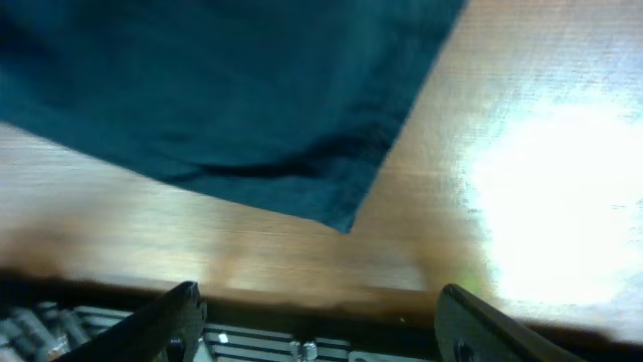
Determine if the end effector, advanced 8.3 in along its pointing direction, would still be short of the navy cloth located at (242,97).
1) Yes 2) No
=> 2
Operator here: in the gripper camera, should I jog up or down to aim at the navy cloth?
1) up 2) down
=> 1
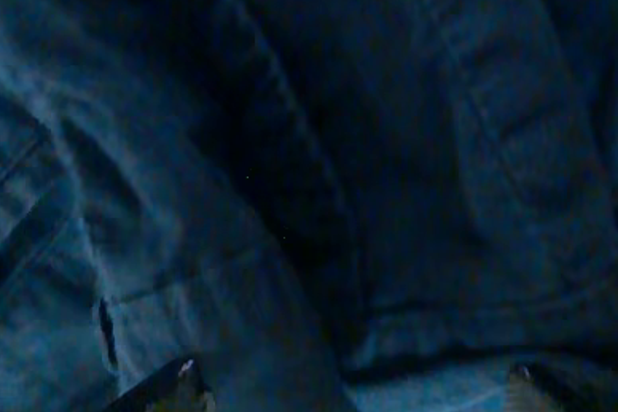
Determine if the end effector, advanced 4.8 in along its pointing direction, would still be short of the navy cloth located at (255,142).
1) No 2) Yes
=> 1
Operator here: in the gripper camera, should I jog up or down to aim at the navy cloth?
1) up 2) down
=> 1
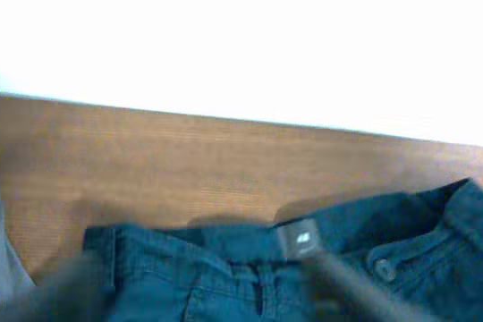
Determine if the end effector, advanced 2.2 in along its pointing direction, would still be short of the navy cloth located at (210,273).
1) No 2) Yes
=> 2
Operator here: in the gripper camera, should I jog up or down to aim at the navy cloth located at (210,273)?
1) up 2) down
=> 2
